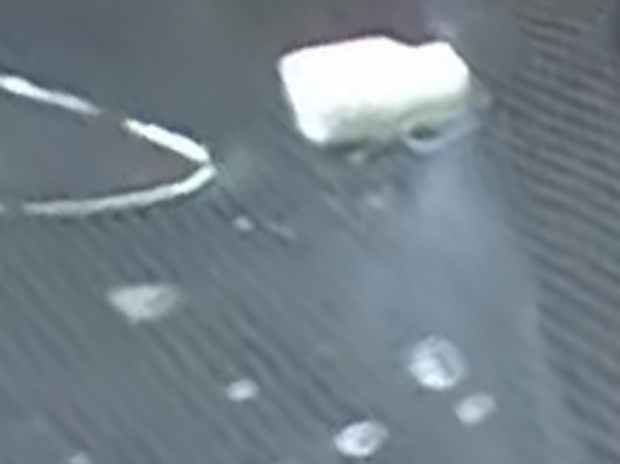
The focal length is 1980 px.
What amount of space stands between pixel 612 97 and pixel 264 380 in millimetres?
162

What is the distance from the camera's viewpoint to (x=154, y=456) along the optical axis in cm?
47.1

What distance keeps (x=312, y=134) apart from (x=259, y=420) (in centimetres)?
11.6

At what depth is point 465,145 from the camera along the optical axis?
22.37 inches

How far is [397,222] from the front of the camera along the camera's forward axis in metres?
0.541

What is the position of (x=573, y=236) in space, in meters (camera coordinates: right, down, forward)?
(0.069, 0.001, 0.517)

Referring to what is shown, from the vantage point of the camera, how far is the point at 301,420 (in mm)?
478

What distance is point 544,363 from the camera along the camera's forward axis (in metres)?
0.486

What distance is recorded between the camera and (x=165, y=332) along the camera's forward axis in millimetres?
508

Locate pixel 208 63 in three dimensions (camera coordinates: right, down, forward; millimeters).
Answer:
(-47, -79, 951)

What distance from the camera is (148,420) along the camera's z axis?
47.8cm

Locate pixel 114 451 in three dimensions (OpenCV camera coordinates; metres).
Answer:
(-0.046, 0.052, 0.474)

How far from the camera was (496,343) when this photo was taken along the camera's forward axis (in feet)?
1.610

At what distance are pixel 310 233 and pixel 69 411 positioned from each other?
0.289ft

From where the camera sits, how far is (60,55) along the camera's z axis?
0.921 metres

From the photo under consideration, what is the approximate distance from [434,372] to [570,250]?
0.054 metres
